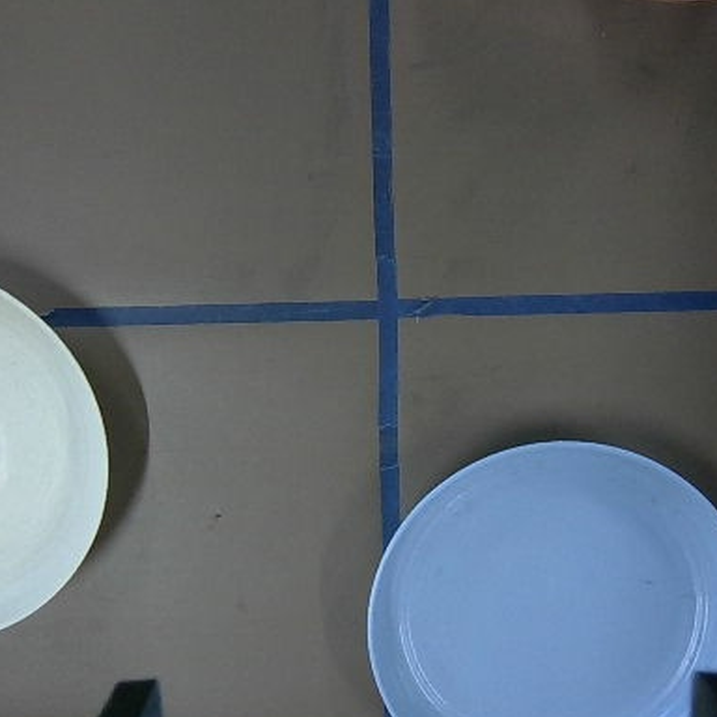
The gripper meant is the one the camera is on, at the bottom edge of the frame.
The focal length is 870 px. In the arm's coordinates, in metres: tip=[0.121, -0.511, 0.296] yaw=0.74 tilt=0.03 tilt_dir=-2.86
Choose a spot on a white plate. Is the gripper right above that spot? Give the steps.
White plate: pixel (559, 589)
Going straight down, the gripper lands at: (398, 435)
Error right in the image ~ 0.086 m
Error up in the image ~ -0.085 m
Image right, in the arm's axes = (cos(yaw), sin(yaw)) = (cos(0.74), sin(0.74)) = (0.738, 0.674)
Image up, in the arm's axes = (-sin(yaw), cos(yaw)) = (-0.674, 0.738)
Move = error right * image right + error up * image up = 0.086 * (0.738, 0.674) + (-0.085) * (-0.674, 0.738) = (0.121, -0.005) m
New position = tip + move = (0.121, -0.511) + (0.121, -0.005) = (0.242, -0.516) m
Length of the move = sqrt(0.121**2 + (-0.005)**2) = 0.121 m
Lined up (within 0.02 m)? 0.121 >= 0.02, so no
